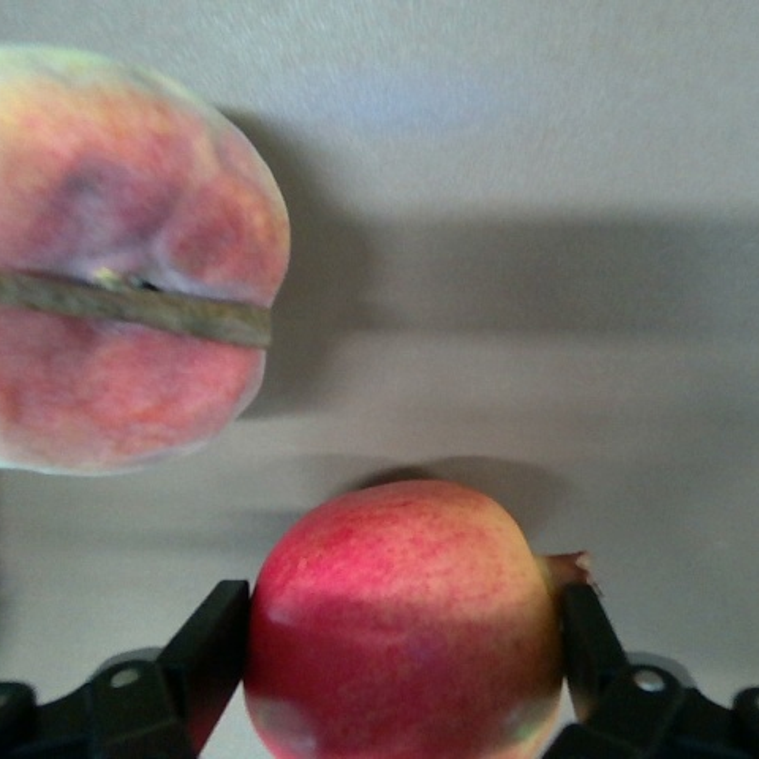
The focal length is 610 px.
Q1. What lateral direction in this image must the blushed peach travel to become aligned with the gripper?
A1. right

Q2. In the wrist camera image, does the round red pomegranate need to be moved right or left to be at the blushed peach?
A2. left

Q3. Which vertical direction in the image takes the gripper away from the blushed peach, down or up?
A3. down

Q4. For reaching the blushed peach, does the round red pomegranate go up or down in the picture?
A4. up

